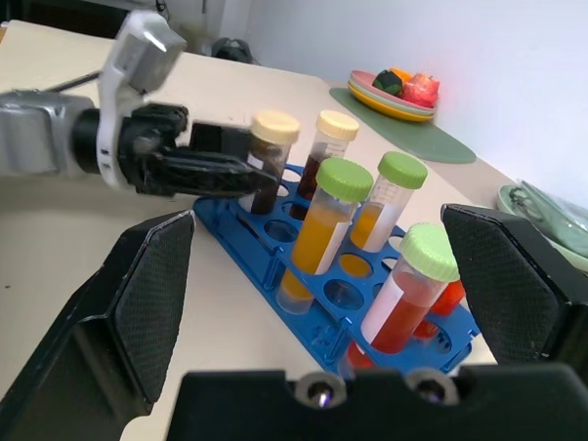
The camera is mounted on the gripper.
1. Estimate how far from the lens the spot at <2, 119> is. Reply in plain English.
It's 23.6 cm away.
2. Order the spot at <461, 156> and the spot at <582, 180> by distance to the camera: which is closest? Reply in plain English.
The spot at <582, 180> is closer.
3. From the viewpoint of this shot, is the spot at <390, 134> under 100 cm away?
Yes.
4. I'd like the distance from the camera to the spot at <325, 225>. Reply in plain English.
23.8 cm or so.
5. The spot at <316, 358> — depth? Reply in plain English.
Looks like 25.6 cm.
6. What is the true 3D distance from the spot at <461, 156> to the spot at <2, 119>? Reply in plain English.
Somewhere around 68.0 cm.
